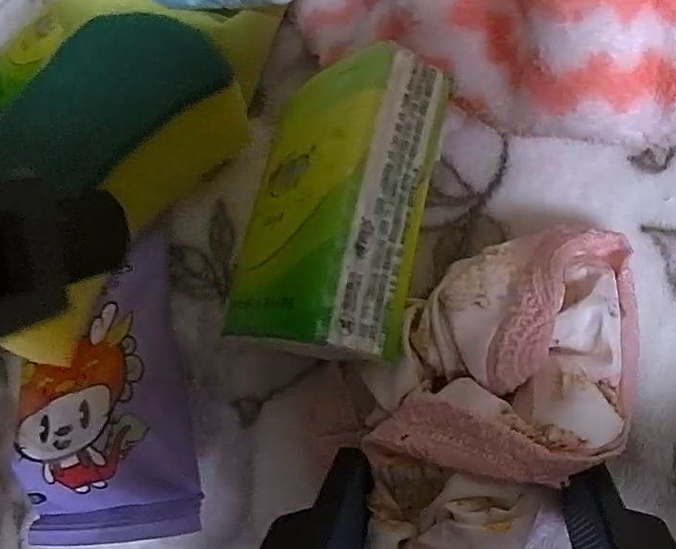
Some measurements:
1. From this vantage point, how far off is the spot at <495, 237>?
approx. 5.3 in
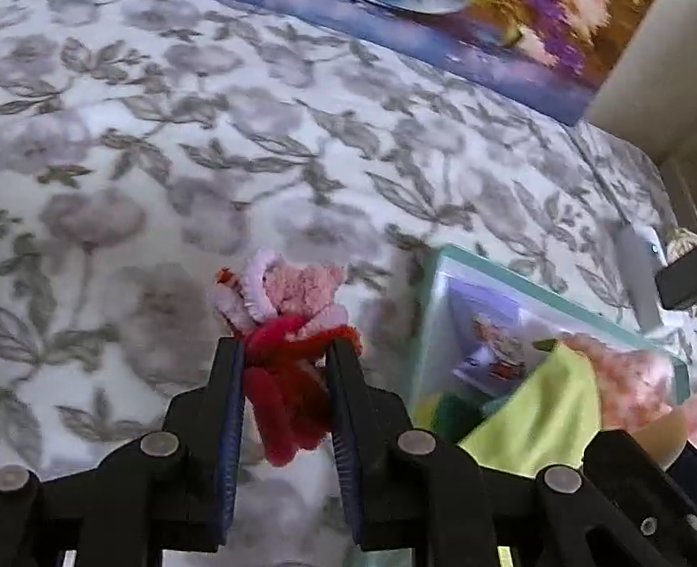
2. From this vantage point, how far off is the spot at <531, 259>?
approx. 15.7 in
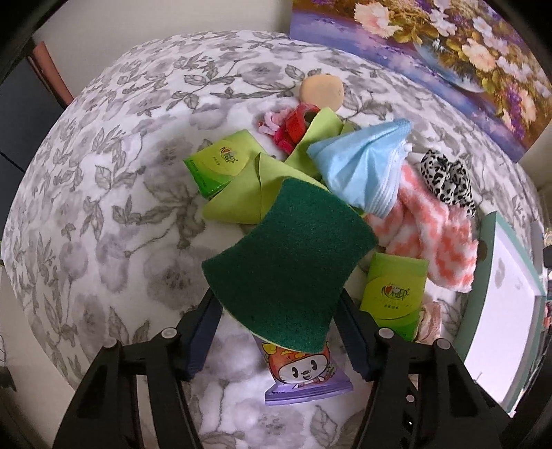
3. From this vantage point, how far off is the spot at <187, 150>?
approx. 7.5 in
